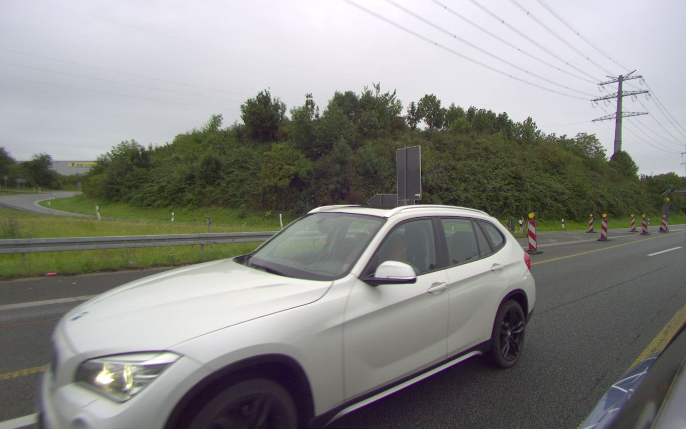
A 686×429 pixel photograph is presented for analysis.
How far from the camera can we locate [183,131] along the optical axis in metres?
57.5

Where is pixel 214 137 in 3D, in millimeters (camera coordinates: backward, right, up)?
(-46255, -16103, 9173)

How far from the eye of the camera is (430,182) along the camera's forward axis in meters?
34.9

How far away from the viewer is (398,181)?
14.6m

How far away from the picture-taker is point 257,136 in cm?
4614

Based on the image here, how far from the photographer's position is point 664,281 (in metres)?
7.74

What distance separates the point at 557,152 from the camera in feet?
173

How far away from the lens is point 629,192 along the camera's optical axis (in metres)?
60.0

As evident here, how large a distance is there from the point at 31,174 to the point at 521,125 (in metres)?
104

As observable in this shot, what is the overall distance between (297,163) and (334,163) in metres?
3.67

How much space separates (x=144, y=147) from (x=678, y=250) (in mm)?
48623

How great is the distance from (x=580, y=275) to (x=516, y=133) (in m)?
66.7

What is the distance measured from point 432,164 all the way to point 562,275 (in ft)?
101

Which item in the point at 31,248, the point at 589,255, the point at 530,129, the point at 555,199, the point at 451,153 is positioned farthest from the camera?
the point at 530,129

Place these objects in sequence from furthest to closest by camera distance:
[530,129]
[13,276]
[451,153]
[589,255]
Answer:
[530,129], [451,153], [589,255], [13,276]

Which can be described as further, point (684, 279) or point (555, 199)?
point (555, 199)

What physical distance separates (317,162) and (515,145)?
37.6 metres

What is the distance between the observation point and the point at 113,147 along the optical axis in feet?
166

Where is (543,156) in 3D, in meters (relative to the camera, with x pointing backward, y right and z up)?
(-53.77, 31.10, 7.88)

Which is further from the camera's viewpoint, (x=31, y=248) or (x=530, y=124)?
(x=530, y=124)

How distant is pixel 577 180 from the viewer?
151 feet

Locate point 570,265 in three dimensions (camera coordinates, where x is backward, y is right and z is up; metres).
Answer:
(-9.92, 6.49, -1.49)

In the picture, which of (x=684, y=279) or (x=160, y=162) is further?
(x=160, y=162)
